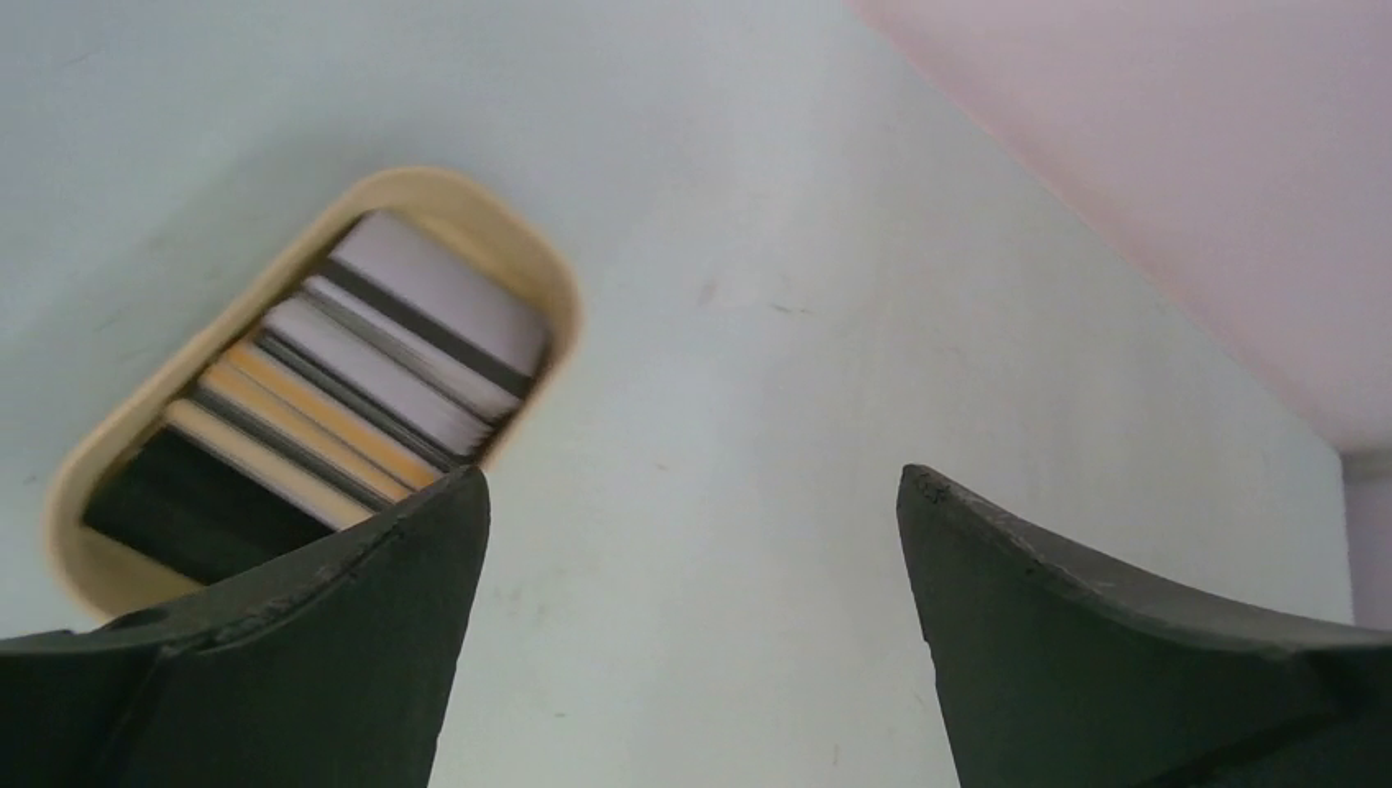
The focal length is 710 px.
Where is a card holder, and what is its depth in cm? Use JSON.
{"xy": [243, 403], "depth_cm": 24.2}
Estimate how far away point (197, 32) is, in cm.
28.2
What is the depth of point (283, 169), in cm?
28.7
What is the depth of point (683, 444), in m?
0.354
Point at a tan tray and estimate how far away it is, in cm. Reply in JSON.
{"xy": [114, 578], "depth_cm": 21.5}
